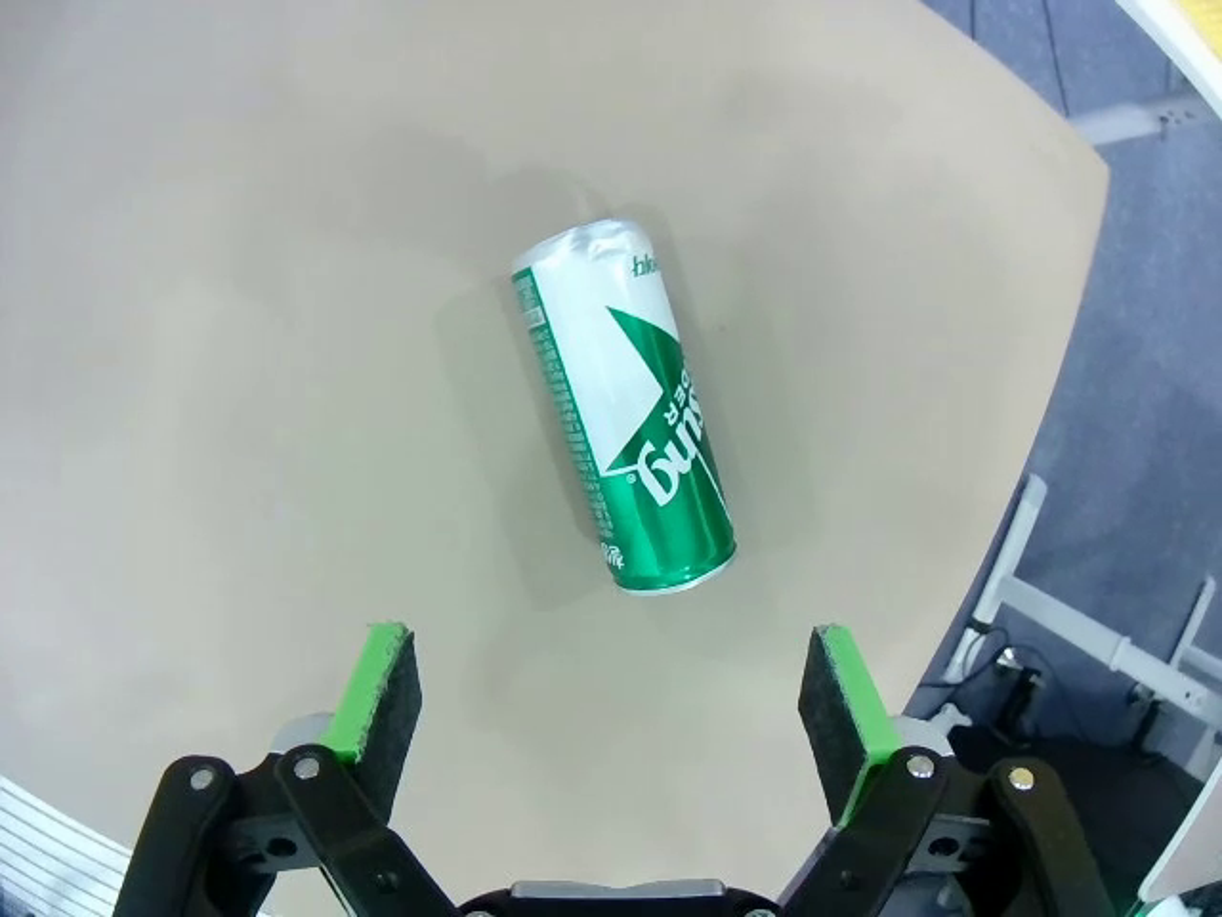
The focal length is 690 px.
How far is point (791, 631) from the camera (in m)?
0.322
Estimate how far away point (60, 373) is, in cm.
23.9
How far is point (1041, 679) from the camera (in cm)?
138.4
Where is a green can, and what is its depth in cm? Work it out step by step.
Position in the image: (627, 432)
Edges: (572, 230), (685, 589)
Apparent size = √((685 - 572)² + (589 - 230)²) = 376 px
Physical size ≈ 13.6 cm
Depth = focal length × physical size / apparent size = 690 × 13.6 / 376 = 25.0 cm
